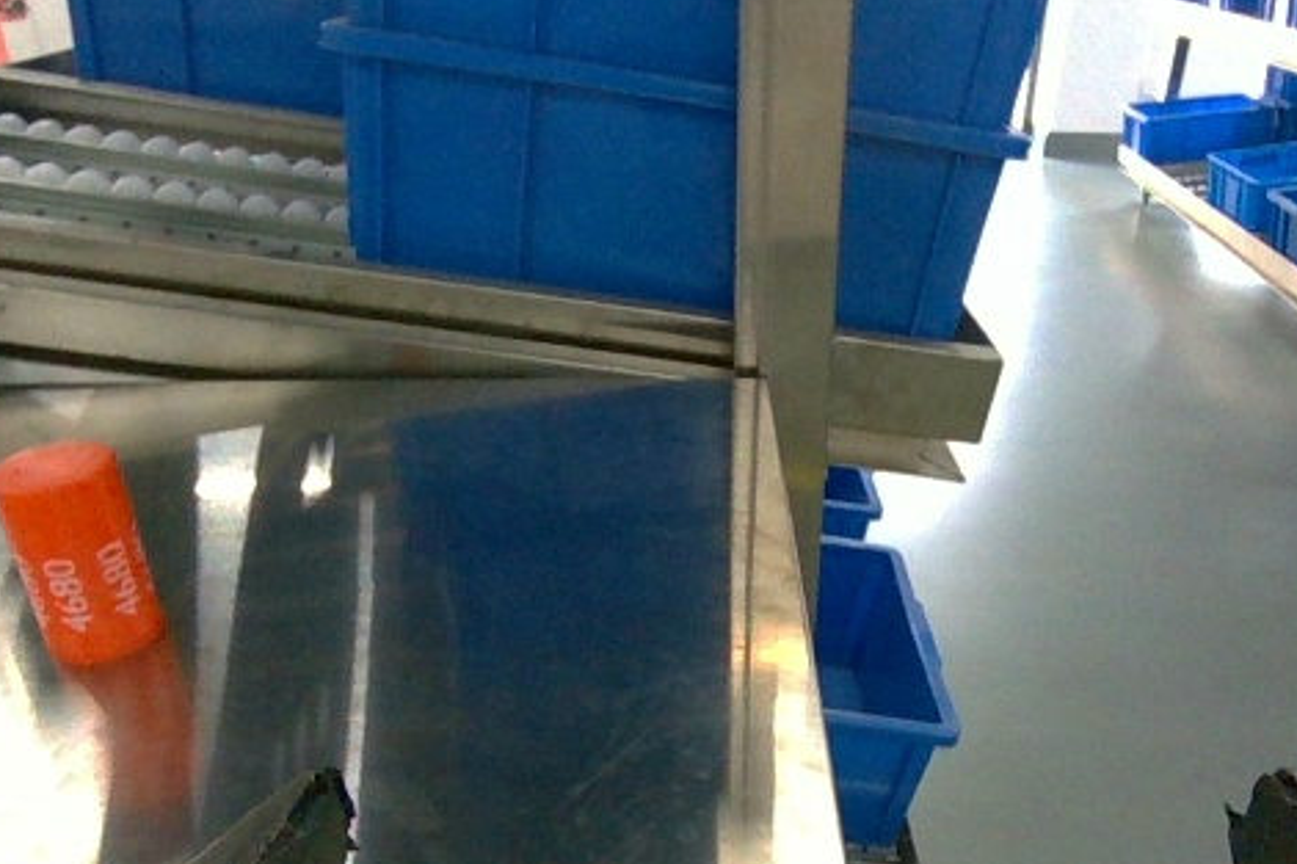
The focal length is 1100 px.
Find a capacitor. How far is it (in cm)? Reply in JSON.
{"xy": [78, 556], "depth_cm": 43.9}
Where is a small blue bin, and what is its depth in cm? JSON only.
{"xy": [876, 652], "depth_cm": 133.5}
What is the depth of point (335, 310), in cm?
77.1
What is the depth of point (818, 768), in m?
0.409
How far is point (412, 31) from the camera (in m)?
0.733
